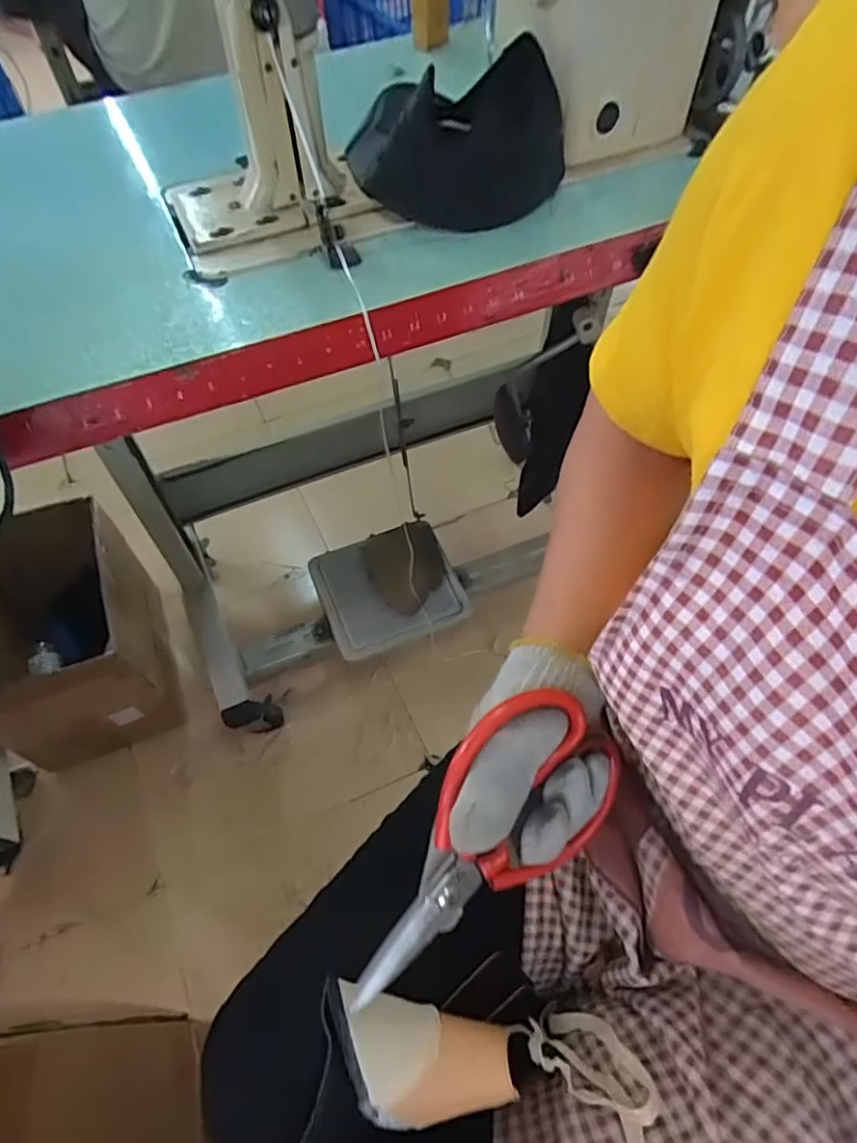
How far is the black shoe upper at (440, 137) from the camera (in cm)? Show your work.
Edge pixels: (355, 183), (562, 112)
Physical span ≈ 19.8 cm
Span in the image = √((562 - 355)² + (183 - 112)²) = 219 px
Focal length ≈ 610 px
Depth = focal length · physical span / span in the image = 610 · 19.8 / 219 = 55.2 cm
